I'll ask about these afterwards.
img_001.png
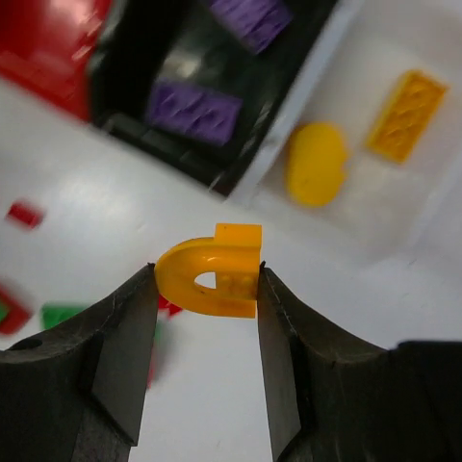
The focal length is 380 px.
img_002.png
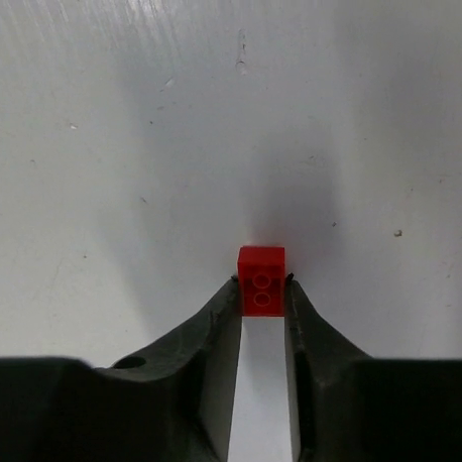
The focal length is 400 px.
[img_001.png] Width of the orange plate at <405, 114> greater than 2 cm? yes
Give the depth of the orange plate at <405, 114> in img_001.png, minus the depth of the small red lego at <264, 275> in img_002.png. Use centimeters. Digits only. 15.0
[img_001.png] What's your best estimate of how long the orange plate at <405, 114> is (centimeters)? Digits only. 6.7
